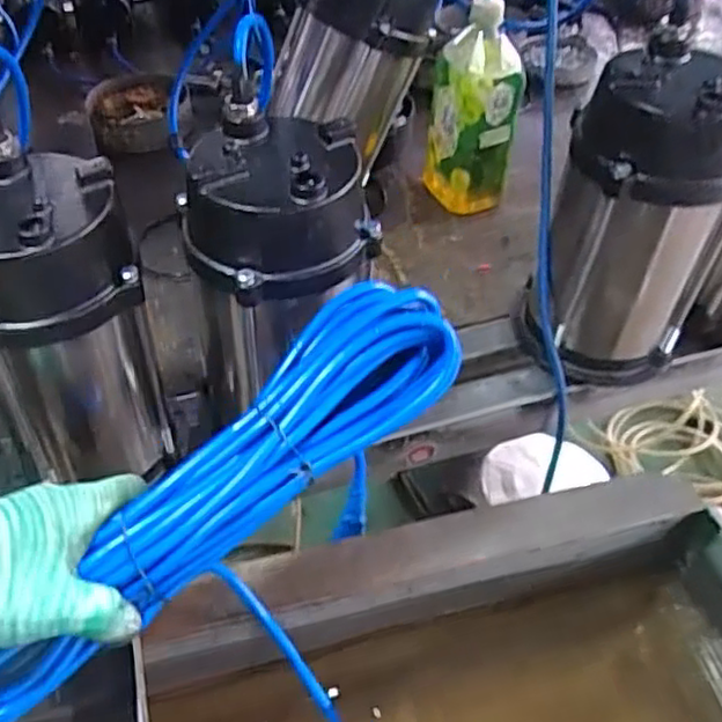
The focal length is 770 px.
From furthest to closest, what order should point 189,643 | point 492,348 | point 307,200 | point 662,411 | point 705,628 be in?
point 662,411 → point 492,348 → point 705,628 → point 189,643 → point 307,200

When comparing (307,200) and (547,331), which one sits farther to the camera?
(547,331)

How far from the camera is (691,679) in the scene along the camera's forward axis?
25.36 inches

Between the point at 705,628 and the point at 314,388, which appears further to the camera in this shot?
the point at 705,628

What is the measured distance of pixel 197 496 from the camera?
0.43 m

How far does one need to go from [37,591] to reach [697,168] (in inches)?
19.03

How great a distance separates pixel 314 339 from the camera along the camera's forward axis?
1.529 ft

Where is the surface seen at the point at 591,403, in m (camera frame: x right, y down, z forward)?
(0.203, 0.036, 0.707)

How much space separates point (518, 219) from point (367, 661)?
1.555 feet

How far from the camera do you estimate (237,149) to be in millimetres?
473

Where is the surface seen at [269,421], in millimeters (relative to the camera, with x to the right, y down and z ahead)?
(-54, 35, 441)

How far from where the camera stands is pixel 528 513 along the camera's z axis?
0.59 m

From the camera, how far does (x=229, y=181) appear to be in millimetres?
456

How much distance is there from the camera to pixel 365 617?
1.944 feet

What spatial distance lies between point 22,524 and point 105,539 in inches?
1.81

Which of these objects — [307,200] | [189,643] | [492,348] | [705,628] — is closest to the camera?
[307,200]

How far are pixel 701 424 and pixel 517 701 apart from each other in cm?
105.8

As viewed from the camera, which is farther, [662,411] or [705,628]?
[662,411]

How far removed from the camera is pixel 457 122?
2.517 feet

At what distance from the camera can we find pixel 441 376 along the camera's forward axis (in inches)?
18.54

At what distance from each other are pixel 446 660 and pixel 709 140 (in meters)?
0.45

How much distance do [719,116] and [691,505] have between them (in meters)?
0.28

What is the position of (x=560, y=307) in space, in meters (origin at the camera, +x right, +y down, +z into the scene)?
(0.164, -0.046, 0.655)
